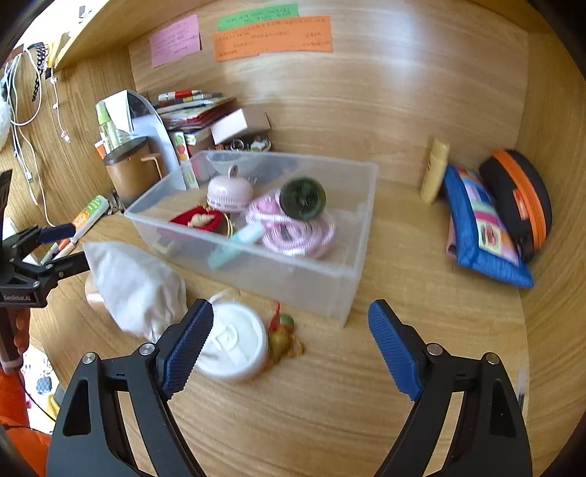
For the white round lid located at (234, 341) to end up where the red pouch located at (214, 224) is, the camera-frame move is 5.1 cm to the left, 9.6 cm up and 10.8 cm forward.
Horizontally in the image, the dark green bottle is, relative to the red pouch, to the right.
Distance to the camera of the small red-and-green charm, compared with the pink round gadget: closer.
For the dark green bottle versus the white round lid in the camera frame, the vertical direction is up.
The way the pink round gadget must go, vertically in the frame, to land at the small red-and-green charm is down.
